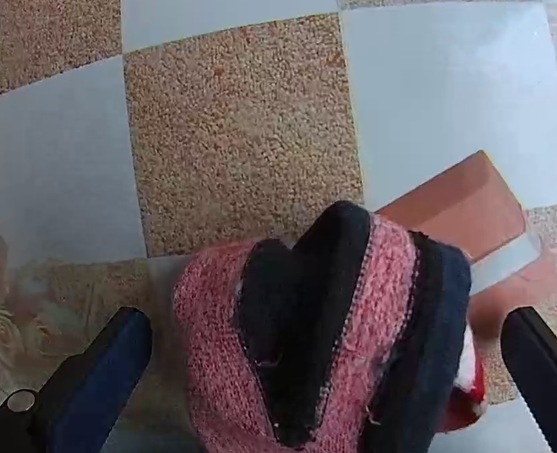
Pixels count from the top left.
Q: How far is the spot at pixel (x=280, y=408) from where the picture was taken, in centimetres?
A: 8.0 cm
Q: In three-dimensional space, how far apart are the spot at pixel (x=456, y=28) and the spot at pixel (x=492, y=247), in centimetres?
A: 6.4 cm
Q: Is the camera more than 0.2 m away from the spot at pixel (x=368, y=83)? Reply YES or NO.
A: NO
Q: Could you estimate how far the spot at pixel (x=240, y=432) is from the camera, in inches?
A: 3.4 in
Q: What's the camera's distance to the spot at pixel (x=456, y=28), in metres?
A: 0.100 m
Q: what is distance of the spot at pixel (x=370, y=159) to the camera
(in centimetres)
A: 11.0 cm
